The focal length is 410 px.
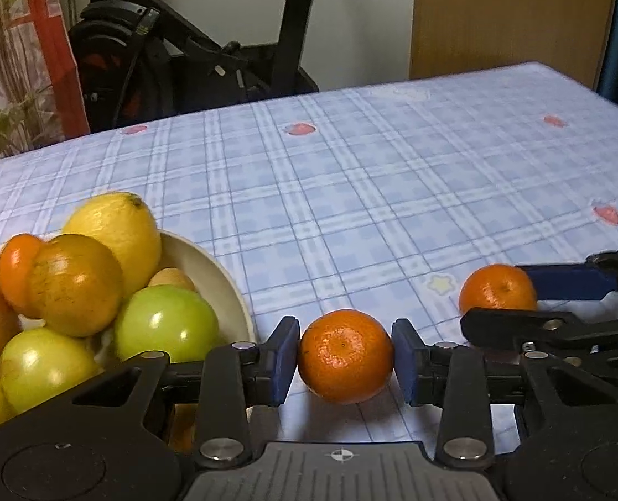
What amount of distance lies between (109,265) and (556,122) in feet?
1.373

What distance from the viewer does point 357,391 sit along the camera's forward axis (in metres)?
0.134

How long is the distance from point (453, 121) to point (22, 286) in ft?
1.198

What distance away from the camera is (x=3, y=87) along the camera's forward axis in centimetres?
69.0

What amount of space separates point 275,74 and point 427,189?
31.31 inches

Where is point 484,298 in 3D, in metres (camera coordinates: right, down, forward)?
(0.078, 0.022, 0.171)

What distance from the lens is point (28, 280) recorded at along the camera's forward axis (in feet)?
0.450

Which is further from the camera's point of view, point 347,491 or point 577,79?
point 577,79

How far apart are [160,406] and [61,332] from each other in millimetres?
90

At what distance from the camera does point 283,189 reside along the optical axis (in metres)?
0.290

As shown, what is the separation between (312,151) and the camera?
329 millimetres

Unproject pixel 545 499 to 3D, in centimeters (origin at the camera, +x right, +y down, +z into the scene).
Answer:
(3.3, 3.7, 4.4)

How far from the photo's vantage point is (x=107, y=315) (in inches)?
5.87

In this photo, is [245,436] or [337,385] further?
[337,385]

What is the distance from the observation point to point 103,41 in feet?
3.068

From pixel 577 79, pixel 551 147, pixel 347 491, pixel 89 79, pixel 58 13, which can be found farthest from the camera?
pixel 89 79

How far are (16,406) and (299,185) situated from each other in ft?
0.748

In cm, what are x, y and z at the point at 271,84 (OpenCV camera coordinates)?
(-9.8, -41.4, 97.4)

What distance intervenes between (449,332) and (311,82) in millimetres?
947

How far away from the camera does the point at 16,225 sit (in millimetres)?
279

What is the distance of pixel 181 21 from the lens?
0.893 meters

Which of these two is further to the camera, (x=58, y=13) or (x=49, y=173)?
(x=58, y=13)

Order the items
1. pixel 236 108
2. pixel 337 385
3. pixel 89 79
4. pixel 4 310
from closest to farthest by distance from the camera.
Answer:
pixel 337 385
pixel 4 310
pixel 236 108
pixel 89 79
